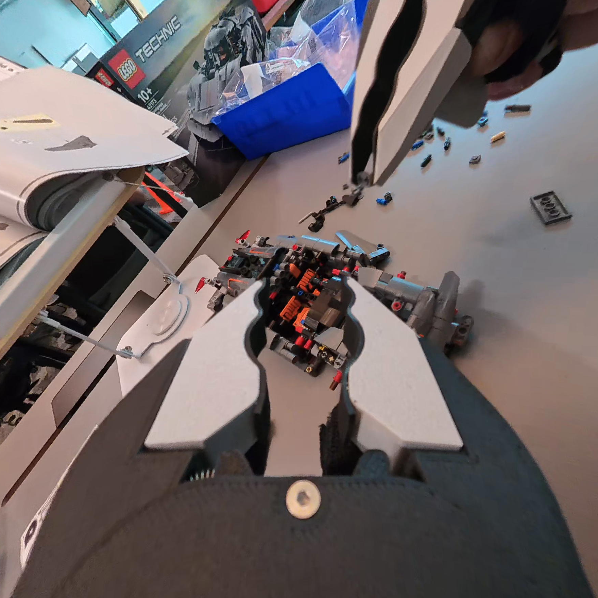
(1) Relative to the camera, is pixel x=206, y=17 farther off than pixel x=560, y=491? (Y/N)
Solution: Y
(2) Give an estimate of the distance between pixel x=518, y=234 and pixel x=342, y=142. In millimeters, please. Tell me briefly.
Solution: In the real scene, pixel x=518, y=234 and pixel x=342, y=142 are separated by 329 mm, point to point.
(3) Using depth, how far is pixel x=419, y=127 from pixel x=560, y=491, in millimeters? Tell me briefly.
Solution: Measured point to point, pixel x=419, y=127 and pixel x=560, y=491 are 199 mm apart.
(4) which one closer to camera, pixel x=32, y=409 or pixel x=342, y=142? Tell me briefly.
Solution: In the depth comparison of pixel x=32, y=409 and pixel x=342, y=142, the closer one is pixel x=342, y=142.
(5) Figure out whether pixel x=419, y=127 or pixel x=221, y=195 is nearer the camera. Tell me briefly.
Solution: Between pixel x=221, y=195 and pixel x=419, y=127, the lens is nearest to pixel x=419, y=127.
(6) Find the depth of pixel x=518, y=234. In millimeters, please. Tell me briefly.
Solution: The depth of pixel x=518, y=234 is 220 mm.
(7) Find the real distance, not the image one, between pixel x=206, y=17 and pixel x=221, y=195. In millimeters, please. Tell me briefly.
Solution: The straight-line distance between pixel x=206, y=17 and pixel x=221, y=195 is 315 mm.
